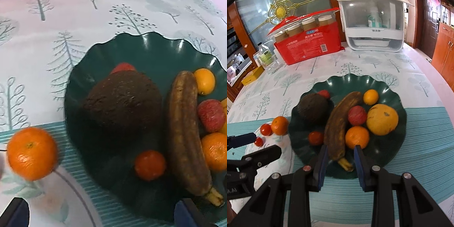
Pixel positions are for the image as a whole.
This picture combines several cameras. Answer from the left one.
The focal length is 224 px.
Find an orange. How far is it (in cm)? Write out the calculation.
Position in the image: (31, 153)
Opposite edges: (18, 131), (46, 176)
Size in pixels = sqrt((46 - 18)**2 + (176 - 131)**2) = 53 px
Real size ~ 4.4 cm
Distance = focal length * real size / size in pixels = 224 * 4.4 / 53 = 18.6 cm
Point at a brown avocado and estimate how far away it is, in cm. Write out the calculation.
Position in the image: (122, 104)
Opposite edges: (98, 82), (157, 125)
Size in pixels = sqrt((157 - 98)**2 + (125 - 82)**2) = 73 px
Real size ~ 6.5 cm
Distance = focal length * real size / size in pixels = 224 * 6.5 / 73 = 19.9 cm
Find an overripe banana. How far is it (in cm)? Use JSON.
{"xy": [186, 136], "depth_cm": 19.1}
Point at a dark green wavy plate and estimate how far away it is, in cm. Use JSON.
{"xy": [136, 49], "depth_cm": 26.2}
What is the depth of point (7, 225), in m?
0.087
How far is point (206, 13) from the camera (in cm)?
37.8
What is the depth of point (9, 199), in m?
0.187
